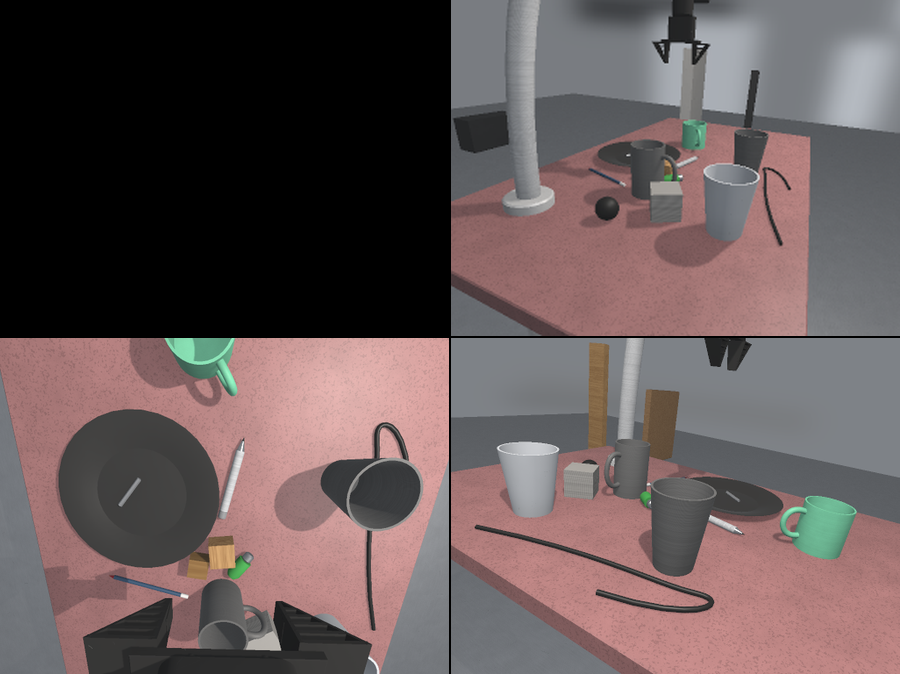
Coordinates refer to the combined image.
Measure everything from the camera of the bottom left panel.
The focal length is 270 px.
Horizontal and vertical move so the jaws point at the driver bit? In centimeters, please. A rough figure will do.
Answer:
13 cm to the left, 2 cm up
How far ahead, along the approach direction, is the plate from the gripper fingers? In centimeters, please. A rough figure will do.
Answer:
26 cm
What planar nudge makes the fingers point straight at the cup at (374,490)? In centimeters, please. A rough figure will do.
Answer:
21 cm to the right, 3 cm up
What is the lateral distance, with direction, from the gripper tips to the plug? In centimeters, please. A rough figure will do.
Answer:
4 cm to the right
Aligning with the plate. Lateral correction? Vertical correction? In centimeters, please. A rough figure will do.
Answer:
9 cm to the left, 2 cm up
